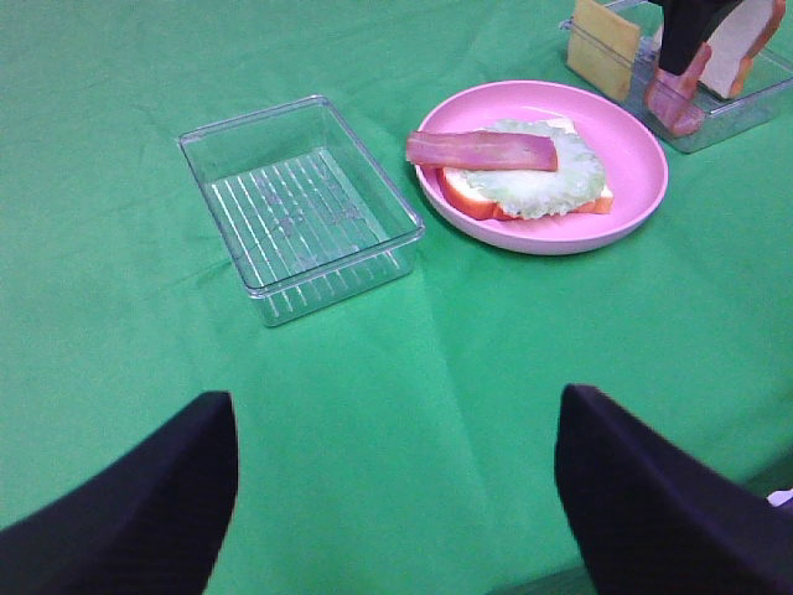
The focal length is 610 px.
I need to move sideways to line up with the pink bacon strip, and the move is 7.8 cm to the right.
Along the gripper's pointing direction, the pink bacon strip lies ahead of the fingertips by 41.0 cm.
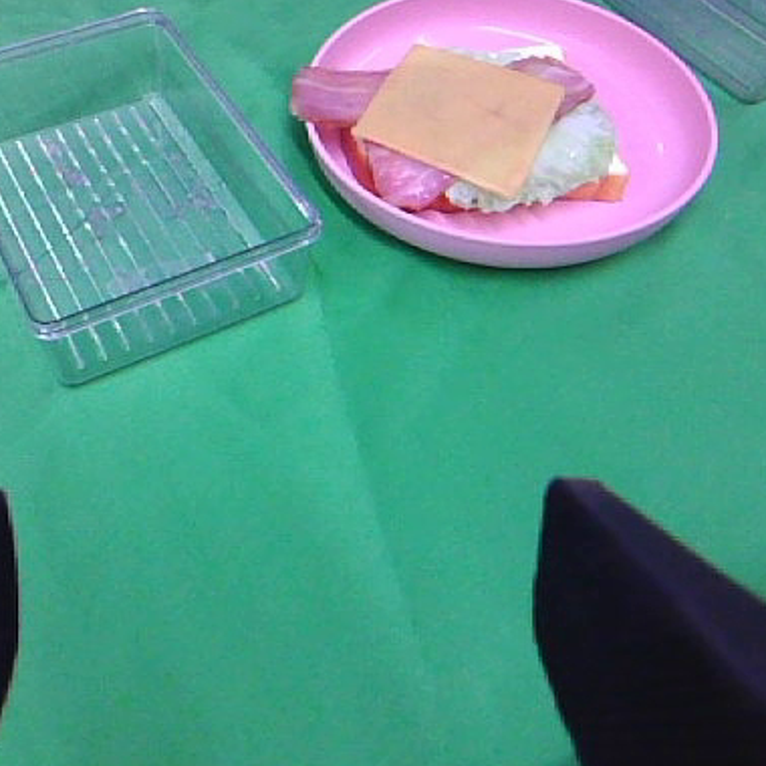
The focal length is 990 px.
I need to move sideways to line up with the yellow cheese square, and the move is 9.3 cm to the right.
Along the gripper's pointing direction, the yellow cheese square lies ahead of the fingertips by 39.2 cm.
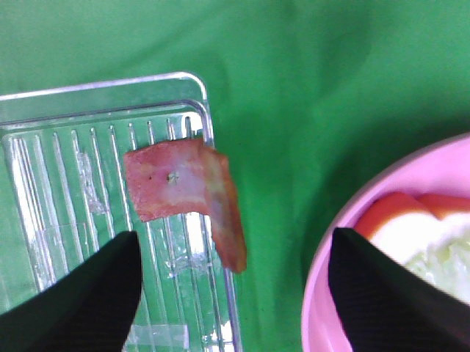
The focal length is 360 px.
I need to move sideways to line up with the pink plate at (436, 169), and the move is 10.6 cm to the right.
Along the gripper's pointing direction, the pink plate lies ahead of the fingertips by 7.2 cm.
